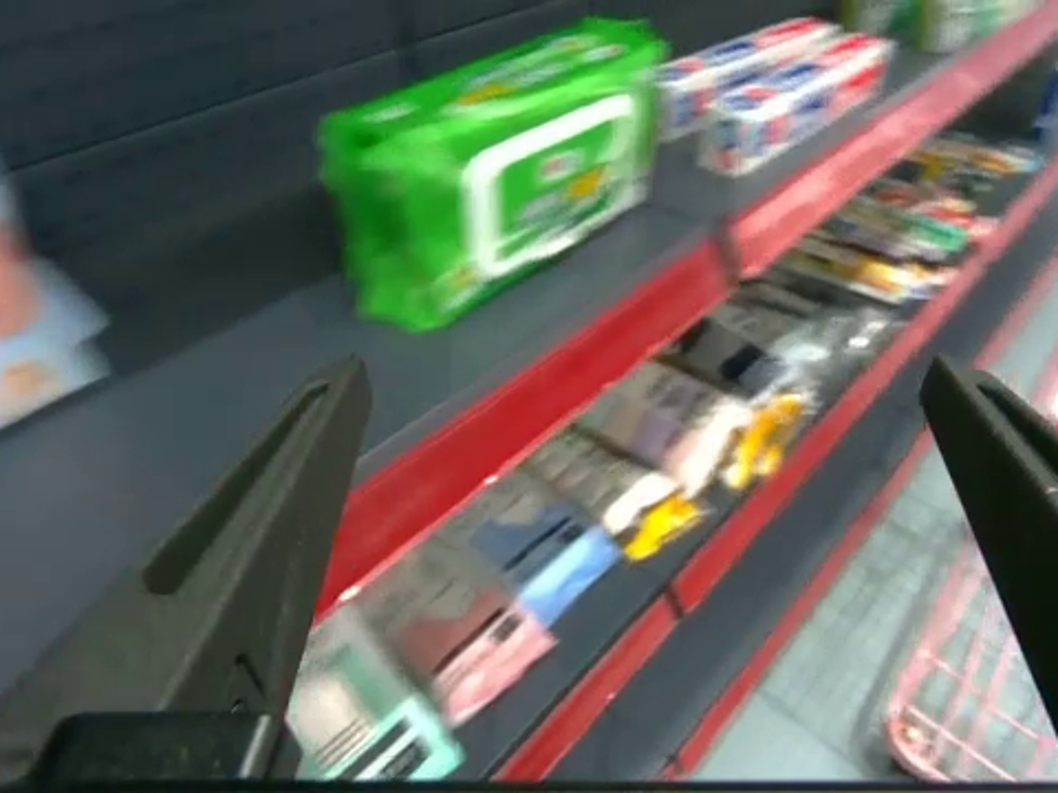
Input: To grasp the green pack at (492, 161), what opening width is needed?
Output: 10.7 centimeters
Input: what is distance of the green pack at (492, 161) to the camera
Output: 34.4 centimeters
